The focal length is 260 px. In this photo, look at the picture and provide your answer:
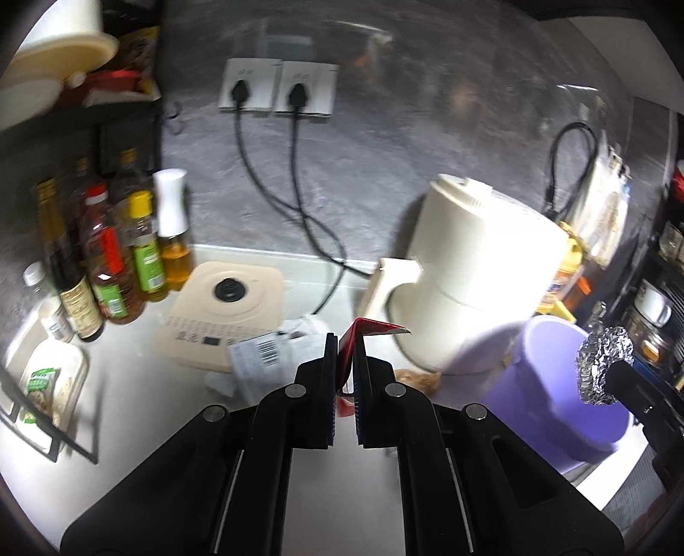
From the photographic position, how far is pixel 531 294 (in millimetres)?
280

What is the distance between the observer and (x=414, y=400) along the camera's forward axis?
7.2 centimetres

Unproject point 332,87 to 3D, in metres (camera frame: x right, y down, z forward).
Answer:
(-0.013, -0.280, 0.321)

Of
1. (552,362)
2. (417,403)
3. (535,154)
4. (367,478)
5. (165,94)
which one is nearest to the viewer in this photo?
(417,403)

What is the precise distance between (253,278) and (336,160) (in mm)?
242

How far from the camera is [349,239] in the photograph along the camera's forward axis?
479 millimetres

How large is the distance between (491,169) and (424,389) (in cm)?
40.9

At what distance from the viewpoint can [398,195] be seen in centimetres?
43.8

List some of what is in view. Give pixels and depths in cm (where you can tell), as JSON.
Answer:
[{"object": "red wrapper", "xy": [369, 332], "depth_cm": 12.2}, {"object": "barcode", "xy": [265, 359], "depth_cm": 28.0}, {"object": "brown crumpled scrap", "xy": [417, 379], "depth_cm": 32.8}, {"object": "white tray", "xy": [58, 354]}, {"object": "foil ball", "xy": [603, 368]}, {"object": "white appliance", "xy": [470, 274], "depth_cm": 27.5}]

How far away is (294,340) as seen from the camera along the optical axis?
11.61 inches

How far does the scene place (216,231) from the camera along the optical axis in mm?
443

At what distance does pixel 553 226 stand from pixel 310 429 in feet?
1.244

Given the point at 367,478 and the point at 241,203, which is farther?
the point at 241,203

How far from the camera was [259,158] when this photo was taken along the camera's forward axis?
381mm

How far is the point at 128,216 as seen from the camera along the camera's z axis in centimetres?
28.7

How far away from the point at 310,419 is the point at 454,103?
0.477 metres

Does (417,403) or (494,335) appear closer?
(417,403)

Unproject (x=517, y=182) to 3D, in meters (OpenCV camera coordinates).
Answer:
(0.363, -0.190, 0.430)
